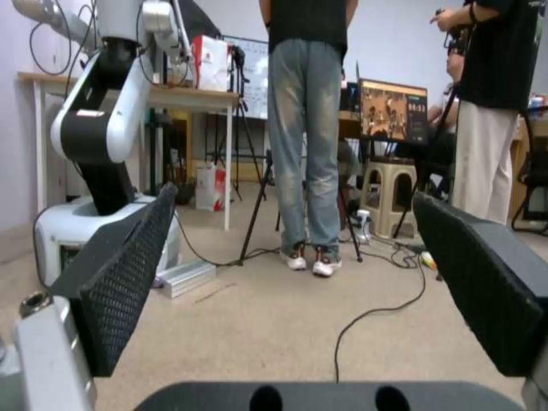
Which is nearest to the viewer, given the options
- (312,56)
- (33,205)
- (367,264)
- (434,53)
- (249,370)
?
(249,370)

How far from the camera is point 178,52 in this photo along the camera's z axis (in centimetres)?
127.9

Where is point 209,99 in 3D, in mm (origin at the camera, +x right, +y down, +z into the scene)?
(-397, -483, 1665)

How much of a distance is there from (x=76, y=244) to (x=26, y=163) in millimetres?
1157

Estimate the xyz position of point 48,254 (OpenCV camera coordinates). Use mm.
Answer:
(-804, 131, 971)

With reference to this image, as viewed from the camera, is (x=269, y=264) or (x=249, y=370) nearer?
(x=249, y=370)

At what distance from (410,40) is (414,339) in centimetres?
413.2

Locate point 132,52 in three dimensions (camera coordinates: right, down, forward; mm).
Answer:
(-580, -468, 1117)

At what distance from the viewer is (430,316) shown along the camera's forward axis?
1061 millimetres

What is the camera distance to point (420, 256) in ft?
5.26

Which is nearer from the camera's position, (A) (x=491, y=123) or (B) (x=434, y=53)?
(A) (x=491, y=123)

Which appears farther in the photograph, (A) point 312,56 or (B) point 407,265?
(B) point 407,265

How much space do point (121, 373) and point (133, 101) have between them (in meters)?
0.71

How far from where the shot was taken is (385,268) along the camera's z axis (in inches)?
57.28

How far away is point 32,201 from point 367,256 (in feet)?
6.88

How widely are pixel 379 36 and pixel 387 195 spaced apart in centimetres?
296.7

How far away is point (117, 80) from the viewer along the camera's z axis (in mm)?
1124

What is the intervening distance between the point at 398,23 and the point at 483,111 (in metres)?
3.36

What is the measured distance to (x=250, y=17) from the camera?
3.81m

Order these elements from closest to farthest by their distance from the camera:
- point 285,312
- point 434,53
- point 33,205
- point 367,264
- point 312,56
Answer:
point 285,312 < point 312,56 < point 367,264 < point 33,205 < point 434,53

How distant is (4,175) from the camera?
1562 millimetres

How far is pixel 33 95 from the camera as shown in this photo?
5.675 feet

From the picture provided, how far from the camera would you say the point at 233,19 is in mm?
3797
